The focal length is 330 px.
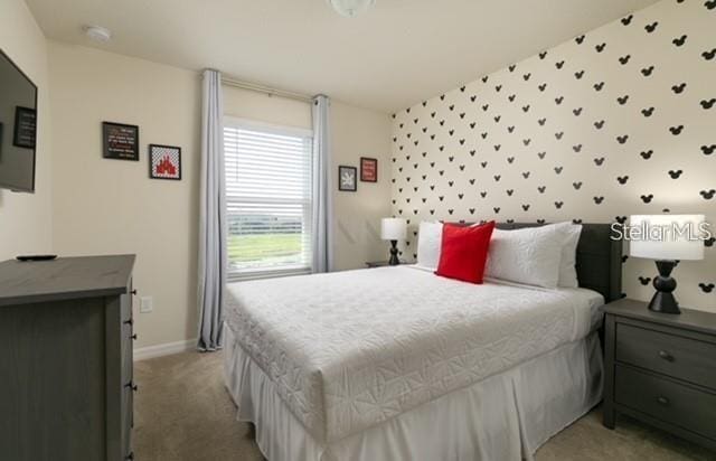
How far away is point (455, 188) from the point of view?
3.31 m

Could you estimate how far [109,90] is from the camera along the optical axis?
2.59 metres

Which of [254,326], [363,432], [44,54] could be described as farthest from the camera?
[44,54]

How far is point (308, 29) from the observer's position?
2273 mm

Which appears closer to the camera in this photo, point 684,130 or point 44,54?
point 684,130

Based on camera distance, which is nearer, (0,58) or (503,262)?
(0,58)

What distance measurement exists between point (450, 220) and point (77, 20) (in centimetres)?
331

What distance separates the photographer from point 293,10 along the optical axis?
2.06 m

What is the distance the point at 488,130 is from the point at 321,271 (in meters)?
2.14

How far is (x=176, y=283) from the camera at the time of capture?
2.89 metres

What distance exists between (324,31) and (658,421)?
3.03m

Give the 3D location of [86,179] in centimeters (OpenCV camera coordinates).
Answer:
(-210, -39, 254)

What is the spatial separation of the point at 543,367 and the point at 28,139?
2879 millimetres

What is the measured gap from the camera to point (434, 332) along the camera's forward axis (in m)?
1.39

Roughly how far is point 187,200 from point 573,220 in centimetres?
316

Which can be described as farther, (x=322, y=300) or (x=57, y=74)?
(x=57, y=74)

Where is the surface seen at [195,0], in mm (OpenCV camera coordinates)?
(-975, -1378, 1964)

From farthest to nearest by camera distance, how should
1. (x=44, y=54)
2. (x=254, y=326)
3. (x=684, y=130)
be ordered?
1. (x=44, y=54)
2. (x=684, y=130)
3. (x=254, y=326)

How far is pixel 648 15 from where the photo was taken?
6.71ft

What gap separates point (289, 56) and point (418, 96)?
59.7 inches

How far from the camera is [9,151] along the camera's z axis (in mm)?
1409

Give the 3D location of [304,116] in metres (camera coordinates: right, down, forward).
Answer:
(-0.57, -1.22, 3.51)

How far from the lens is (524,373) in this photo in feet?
5.56
